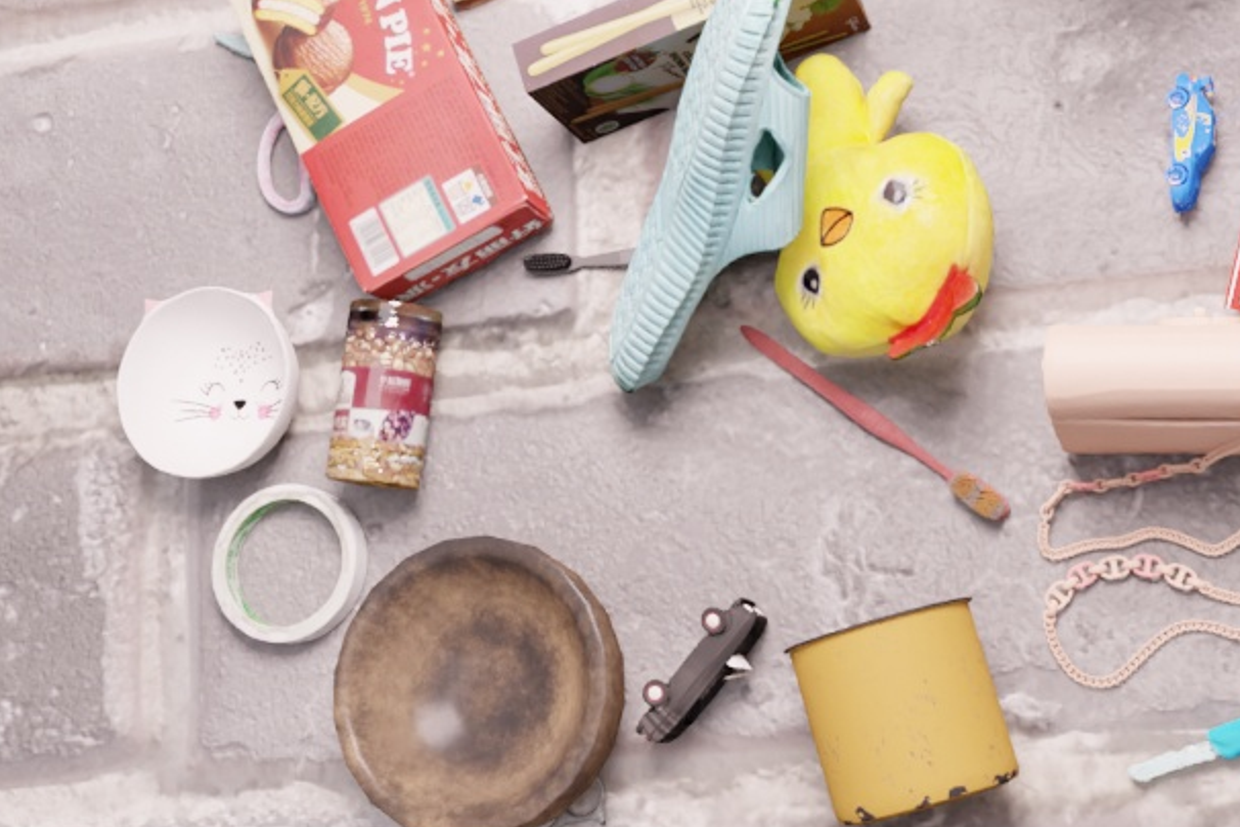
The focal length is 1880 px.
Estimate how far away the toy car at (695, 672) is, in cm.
101.8
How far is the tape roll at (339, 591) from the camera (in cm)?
111.6
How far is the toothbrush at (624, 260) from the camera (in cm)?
109.8
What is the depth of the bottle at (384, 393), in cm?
110.2
